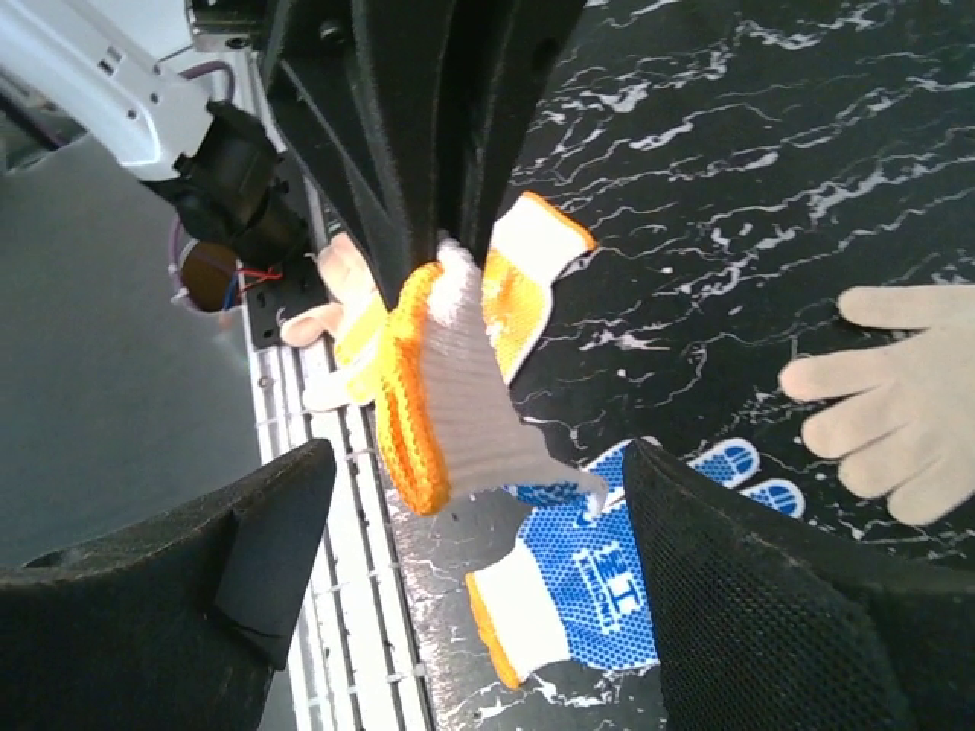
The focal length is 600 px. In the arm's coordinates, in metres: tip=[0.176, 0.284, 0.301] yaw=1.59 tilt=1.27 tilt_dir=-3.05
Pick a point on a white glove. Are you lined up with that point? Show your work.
White glove: at (902, 433)
Going straight down, the gripper lands at: (478, 450)
Offset right in the image ≈ 0.218 m
Offset up in the image ≈ 0.072 m
Image right, in the arm's axes = (cos(yaw), sin(yaw)) = (cos(1.59), sin(1.59)) = (-0.019, 1.000)
Image up, in the arm's axes = (-sin(yaw), cos(yaw)) = (-1.000, -0.019)
Move = offset right × image right + offset up × image up = 0.218 × (-0.019, 1.000) + 0.072 × (-1.000, -0.019) = (-0.076, 0.217) m
New position = tip + move = (0.176, 0.284) + (-0.076, 0.217) = (0.100, 0.501) m
Length of the move = √((-0.076)² + 0.217²) = 0.230 m
Lined up (within 0.02 m)? 0.230 ≥ 0.02, so no
